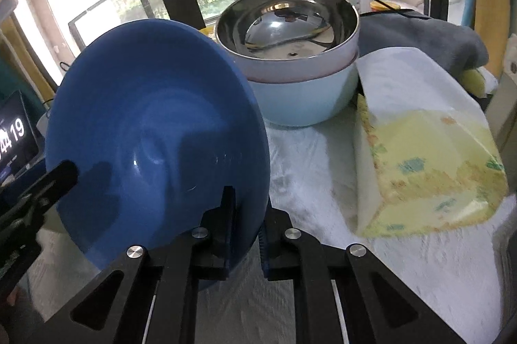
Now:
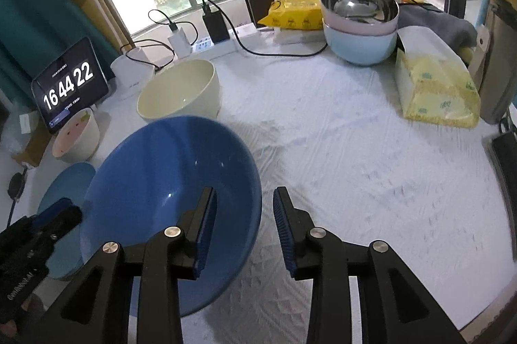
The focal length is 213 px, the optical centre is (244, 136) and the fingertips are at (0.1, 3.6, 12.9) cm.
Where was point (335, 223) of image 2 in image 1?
out of view
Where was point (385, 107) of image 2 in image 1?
[325, 214]
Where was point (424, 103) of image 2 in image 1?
[401, 216]
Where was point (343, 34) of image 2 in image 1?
[262, 84]
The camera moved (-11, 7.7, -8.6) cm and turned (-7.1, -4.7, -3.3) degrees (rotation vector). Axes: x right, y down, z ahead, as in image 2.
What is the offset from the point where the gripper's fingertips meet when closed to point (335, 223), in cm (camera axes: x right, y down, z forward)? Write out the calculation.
Same point in image 1: out of view, so can't triangulate
Depth ≈ 16.3 cm
Right of the camera ≈ 8.1 cm
Down from the camera ≈ 7.7 cm
Offset = (right, down, depth) - fingertips = (8.1, 7.7, 16.3) - (0.1, 3.6, 12.9) = (8.0, 4.1, 3.4) cm
Between the fingers? no
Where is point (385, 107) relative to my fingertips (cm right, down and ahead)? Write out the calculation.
Same point in image 1: (325, 214)
Lens distortion: too large to triangulate
Depth ≈ 22.0 cm
Right of the camera ≈ 17.5 cm
Down from the camera ≈ -3.6 cm
Offset = (right, down, depth) - fingertips = (17.5, -3.6, 22.0) - (0.1, 3.6, 12.9) = (17.4, -7.2, 9.1) cm
Between the fingers? no
